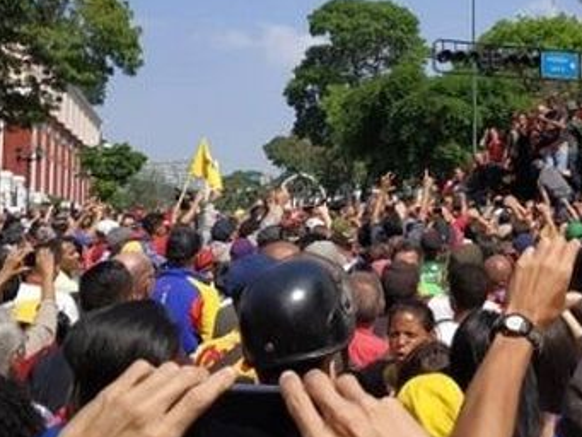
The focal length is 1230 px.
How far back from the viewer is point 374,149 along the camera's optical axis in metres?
63.0

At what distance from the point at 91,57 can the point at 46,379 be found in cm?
3989

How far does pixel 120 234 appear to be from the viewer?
10.3 m

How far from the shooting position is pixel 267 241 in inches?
347

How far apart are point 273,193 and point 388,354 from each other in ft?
26.7

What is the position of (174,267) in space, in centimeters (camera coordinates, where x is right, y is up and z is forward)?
(-70, -29, 752)

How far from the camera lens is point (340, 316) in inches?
91.6

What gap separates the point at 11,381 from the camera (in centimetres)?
431

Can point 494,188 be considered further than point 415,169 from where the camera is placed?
No

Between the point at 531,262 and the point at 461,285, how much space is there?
11.8 feet

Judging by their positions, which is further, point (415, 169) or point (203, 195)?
point (415, 169)

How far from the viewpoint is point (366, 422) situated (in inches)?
60.3

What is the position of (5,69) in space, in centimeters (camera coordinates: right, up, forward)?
(-685, 360, 2995)

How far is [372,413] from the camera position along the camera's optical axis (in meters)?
1.54

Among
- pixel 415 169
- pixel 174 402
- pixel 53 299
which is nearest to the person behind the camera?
pixel 174 402

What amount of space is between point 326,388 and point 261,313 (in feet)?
2.34

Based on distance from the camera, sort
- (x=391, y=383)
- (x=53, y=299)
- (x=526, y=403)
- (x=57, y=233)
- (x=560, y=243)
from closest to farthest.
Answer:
1. (x=560, y=243)
2. (x=526, y=403)
3. (x=391, y=383)
4. (x=53, y=299)
5. (x=57, y=233)

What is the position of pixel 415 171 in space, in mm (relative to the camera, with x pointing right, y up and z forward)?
(6104, 2299, 59884)

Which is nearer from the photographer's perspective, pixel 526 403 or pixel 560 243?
pixel 560 243

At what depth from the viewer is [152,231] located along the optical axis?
13977mm

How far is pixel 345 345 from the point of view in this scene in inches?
93.7

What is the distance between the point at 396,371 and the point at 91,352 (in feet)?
5.74

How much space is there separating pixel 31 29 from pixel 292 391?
91.2 ft
